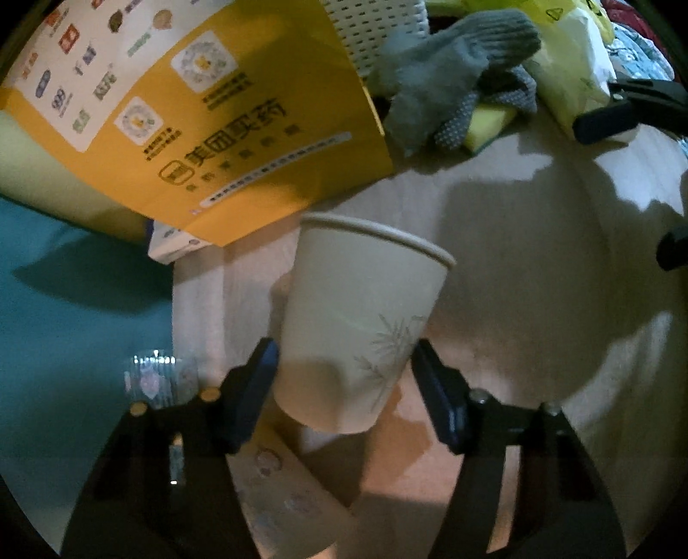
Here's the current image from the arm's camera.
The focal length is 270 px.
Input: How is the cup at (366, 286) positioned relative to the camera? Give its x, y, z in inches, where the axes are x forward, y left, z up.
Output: [3.4, -0.3, -0.1]
